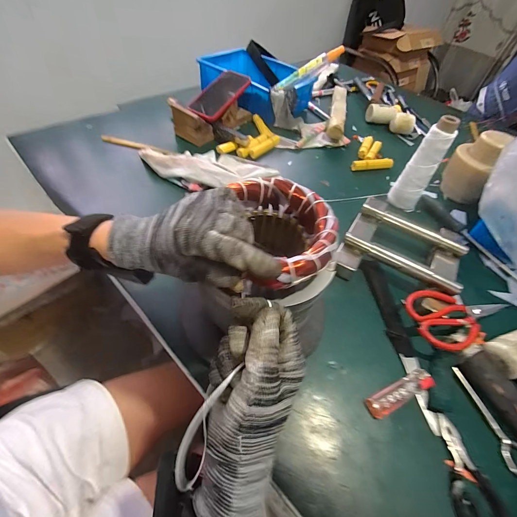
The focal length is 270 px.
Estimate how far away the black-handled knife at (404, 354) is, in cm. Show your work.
Opposite edges: (367, 259), (439, 436)
Physical span parallel to the image plane: about 26.7 cm
Apparent span = sqrt((439 - 367)^2 + (436 - 259)^2) = 191 px
Distance from the camera = focal length * physical span / apparent span = 270 * 26.7 / 191 = 37.7 cm
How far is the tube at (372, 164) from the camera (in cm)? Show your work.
Opposite edges: (350, 166), (393, 163)
Physical span parallel to the image plane: about 10.1 cm
Apparent span = sqrt((393 - 350)^2 + (166 - 163)^2) = 43 px
Distance from the camera = focal length * physical span / apparent span = 270 * 10.1 / 43 = 63.4 cm
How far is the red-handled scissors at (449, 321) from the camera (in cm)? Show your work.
Opposite edges: (422, 289), (459, 352)
Physical span parallel to the image plane: about 10.3 cm
Apparent span = sqrt((459 - 422)^2 + (352 - 289)^2) = 73 px
Distance from the camera = focal length * physical span / apparent span = 270 * 10.3 / 73 = 38.1 cm
